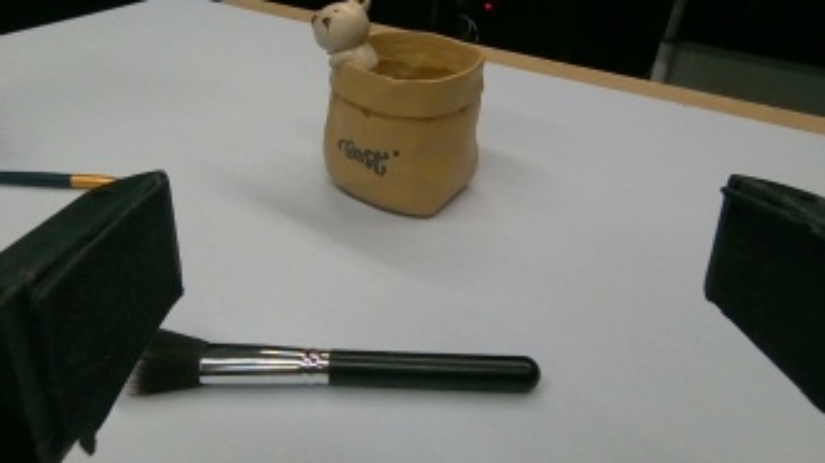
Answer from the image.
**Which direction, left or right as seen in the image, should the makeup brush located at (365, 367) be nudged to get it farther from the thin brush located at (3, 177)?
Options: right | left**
right

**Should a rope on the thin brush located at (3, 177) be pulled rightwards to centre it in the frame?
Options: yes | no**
yes

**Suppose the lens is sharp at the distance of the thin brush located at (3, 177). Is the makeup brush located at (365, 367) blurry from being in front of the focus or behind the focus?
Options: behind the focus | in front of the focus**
in front of the focus

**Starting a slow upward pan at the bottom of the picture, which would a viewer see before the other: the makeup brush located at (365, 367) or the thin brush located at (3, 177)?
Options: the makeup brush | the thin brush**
the makeup brush

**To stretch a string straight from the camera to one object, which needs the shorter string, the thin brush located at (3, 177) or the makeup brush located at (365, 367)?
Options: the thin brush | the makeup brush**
the makeup brush

